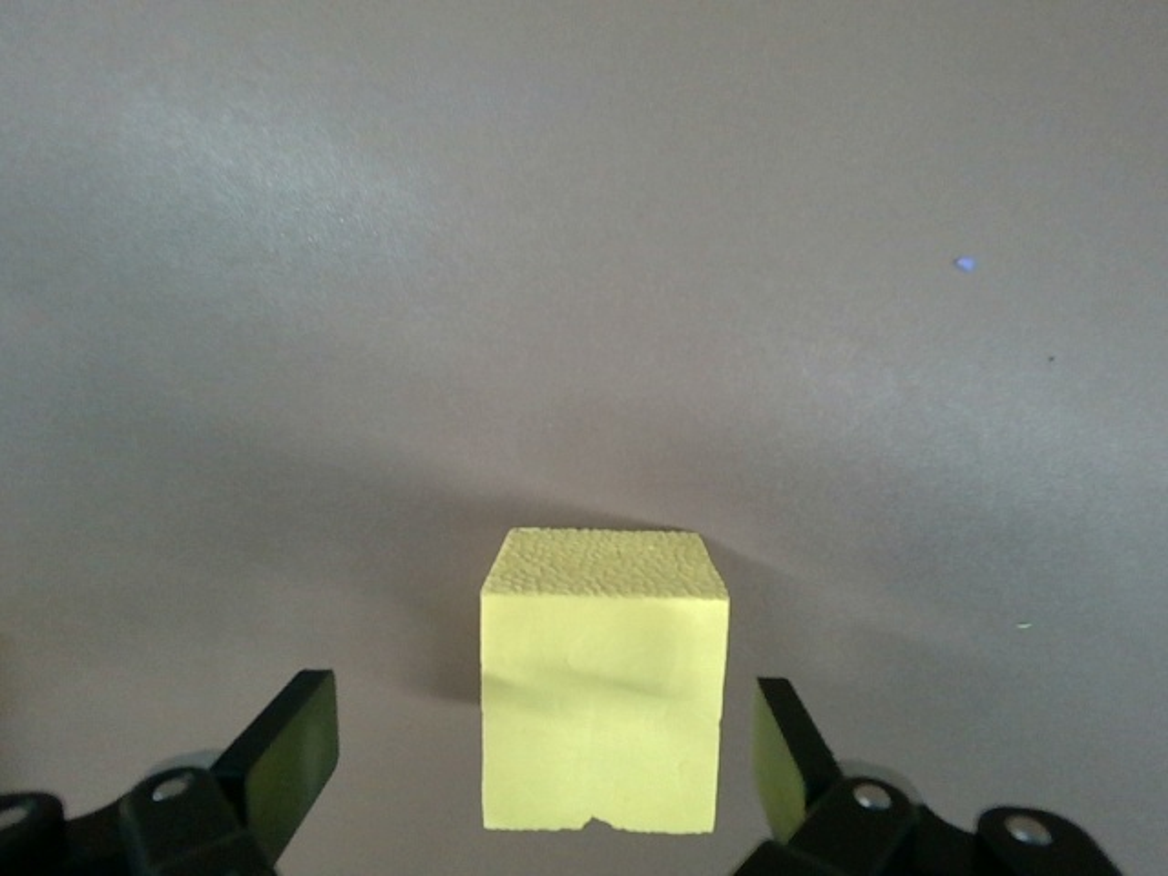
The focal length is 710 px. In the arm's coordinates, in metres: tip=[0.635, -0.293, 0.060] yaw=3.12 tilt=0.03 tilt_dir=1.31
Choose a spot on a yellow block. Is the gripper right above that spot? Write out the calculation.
Yellow block: at (603, 679)
Spot straight below the gripper: (547, 699)
Gap right in the picture ≈ 0.014 m
Gap up in the picture ≈ 0.005 m
Picture right, in the arm's axes = (cos(yaw), sin(yaw)) = (cos(3.12), sin(3.12)) = (-1.000, 0.022)
Picture up, in the arm's axes = (-sin(yaw), cos(yaw)) = (-0.022, -1.000)
Move = gap right × picture right + gap up × picture up = 0.014 × (-1.000, 0.022) + 0.005 × (-0.022, -1.000) = (-0.014, -0.005) m
Goal = tip + move = (0.635, -0.293) + (-0.014, -0.005) = (0.621, -0.298) m
Distance to move = √((-0.014)² + (-0.005)²) = 0.015 m
Lined up (within 0.02 m)? 0.015 < 0.02, so yes
